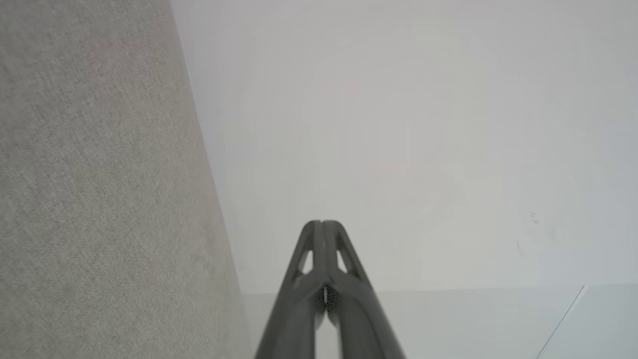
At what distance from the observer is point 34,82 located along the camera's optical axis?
0.16 meters

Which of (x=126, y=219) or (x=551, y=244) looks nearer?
(x=126, y=219)

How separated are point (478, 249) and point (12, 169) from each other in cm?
77.5

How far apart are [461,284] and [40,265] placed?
0.82m

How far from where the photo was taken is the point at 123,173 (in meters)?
0.23

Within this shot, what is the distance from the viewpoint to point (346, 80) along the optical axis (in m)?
0.54

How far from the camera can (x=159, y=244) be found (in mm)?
270

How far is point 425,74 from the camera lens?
521 mm

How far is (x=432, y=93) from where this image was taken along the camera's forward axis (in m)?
0.53

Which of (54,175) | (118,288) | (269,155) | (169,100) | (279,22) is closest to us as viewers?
(54,175)

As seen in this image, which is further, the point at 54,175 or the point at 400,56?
the point at 400,56

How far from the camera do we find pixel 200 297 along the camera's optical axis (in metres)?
0.35

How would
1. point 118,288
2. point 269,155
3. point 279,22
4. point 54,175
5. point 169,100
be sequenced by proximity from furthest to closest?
1. point 269,155
2. point 279,22
3. point 169,100
4. point 118,288
5. point 54,175

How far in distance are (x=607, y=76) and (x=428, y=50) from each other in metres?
0.28

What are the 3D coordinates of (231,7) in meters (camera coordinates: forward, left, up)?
(0.481, 0.129, 0.256)

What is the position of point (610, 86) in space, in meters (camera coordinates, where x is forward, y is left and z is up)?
(0.490, -0.462, 0.148)

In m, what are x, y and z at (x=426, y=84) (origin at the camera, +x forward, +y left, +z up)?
(0.529, -0.177, 0.156)

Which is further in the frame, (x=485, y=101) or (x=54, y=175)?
(x=485, y=101)

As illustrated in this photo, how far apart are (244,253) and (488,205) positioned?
0.55 m

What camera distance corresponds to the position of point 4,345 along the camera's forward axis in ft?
0.47

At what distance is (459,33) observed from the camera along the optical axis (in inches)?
18.80

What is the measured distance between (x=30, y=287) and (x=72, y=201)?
49 mm

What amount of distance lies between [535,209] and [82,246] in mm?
733
